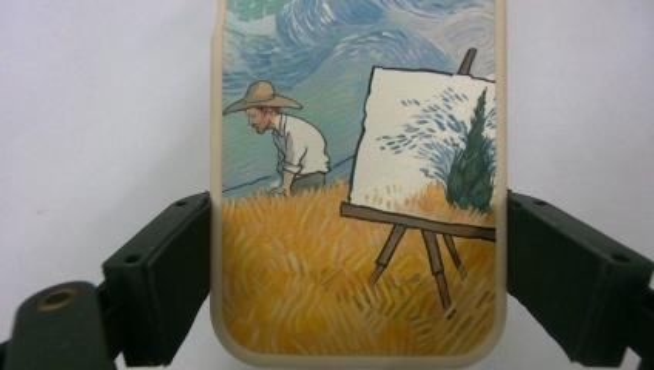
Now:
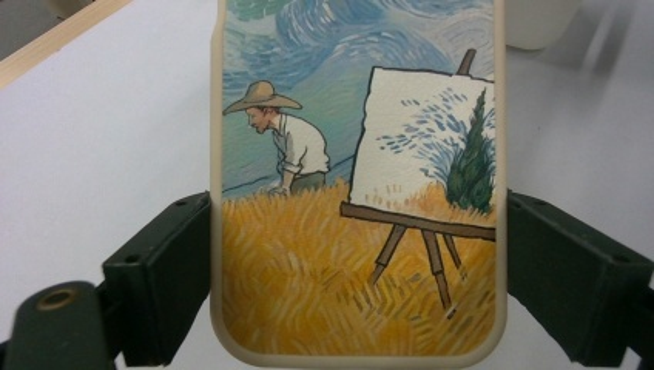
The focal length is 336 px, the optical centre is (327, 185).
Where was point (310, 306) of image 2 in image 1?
moved
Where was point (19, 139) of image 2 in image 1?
[80, 38]
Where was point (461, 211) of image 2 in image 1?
moved
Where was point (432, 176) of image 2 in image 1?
moved
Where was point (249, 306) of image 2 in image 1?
moved
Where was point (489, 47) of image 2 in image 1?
moved
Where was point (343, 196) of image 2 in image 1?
moved
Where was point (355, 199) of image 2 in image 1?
moved
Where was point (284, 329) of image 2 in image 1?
moved
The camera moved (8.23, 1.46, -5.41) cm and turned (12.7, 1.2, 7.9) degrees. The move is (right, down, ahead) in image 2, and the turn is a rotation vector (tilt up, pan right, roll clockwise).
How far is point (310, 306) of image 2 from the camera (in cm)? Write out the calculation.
In image 1: it moved, so can't triangulate
Estimated depth ≈ 8.5 cm
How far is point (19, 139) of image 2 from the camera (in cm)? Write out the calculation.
In image 1: (80, 38)
Lens distortion: small
Corrected for the turn = (80, 38) rotated by (-12.7, -1.2, -7.9) degrees = (71, 152)
Parallax in x = 71 - 19 = 52 px
Pixels from centre = 71 - 327 = -256 px
Depth = (focal length * move right - pixels from centre * move ahead) / parallax = (336 * 8.23 - (-256) * (-5.41)) / 52 = (2765.28 - 1384.96) / 52 = 1380.32 / 52 = 26.5 cm
